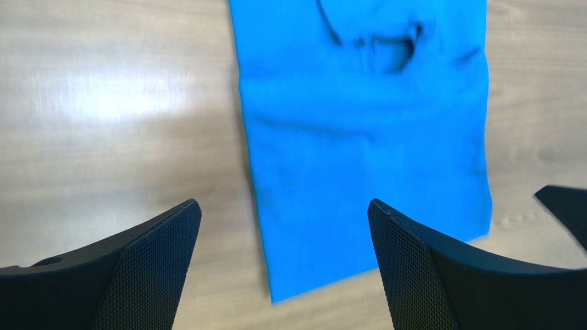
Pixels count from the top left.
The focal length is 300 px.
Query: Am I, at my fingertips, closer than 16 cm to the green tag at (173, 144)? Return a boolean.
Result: Not in this picture
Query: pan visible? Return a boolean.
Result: False
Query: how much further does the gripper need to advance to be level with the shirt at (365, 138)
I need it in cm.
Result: 9.7 cm
